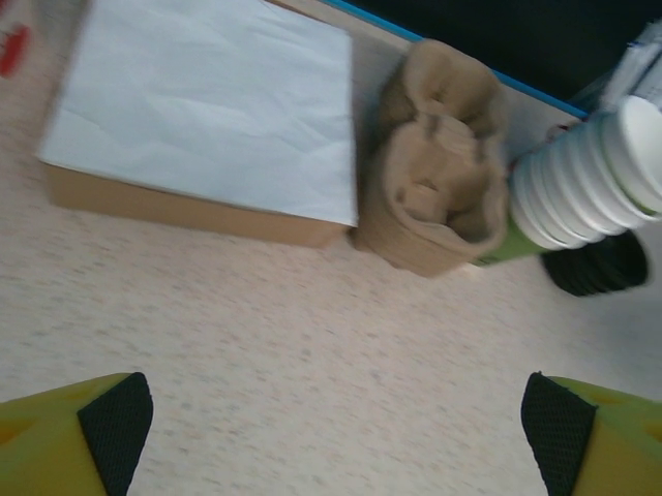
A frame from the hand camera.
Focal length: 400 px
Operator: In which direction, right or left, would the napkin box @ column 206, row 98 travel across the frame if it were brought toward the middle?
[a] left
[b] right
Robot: [b] right
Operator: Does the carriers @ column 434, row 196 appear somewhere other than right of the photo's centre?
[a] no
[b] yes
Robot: [a] no
